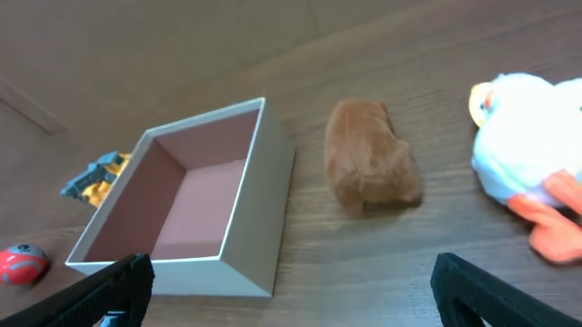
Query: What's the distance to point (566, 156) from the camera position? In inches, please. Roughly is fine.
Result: 8 inches
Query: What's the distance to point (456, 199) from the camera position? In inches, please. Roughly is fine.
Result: 11 inches
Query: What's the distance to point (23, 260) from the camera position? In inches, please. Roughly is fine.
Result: 17 inches
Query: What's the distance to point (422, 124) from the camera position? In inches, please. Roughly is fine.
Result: 13 inches
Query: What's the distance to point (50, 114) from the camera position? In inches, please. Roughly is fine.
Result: 33 inches
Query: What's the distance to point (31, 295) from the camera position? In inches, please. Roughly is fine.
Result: 17 inches
